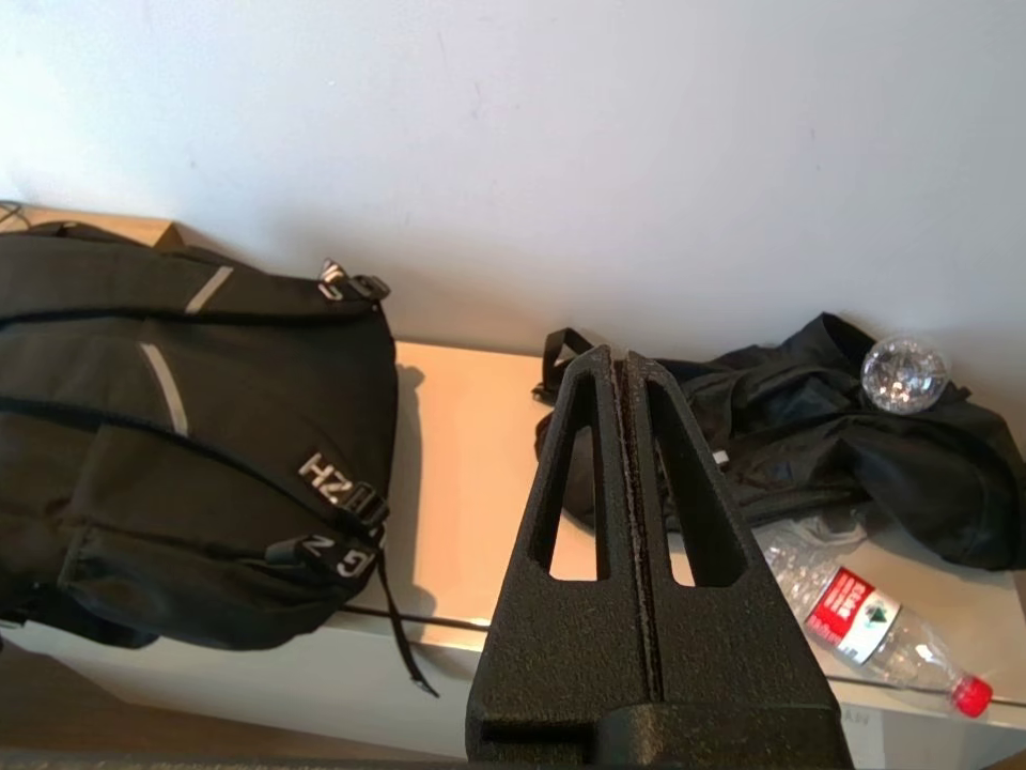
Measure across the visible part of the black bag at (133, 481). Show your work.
Real size ≈ 34.0 cm
Edge pixels: (130, 646), (138, 245)
Size in pixels = √((138 - 130)² + (646 - 245)²) = 401 px
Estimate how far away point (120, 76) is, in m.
0.630
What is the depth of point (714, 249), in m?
0.687
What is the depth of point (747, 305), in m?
0.736
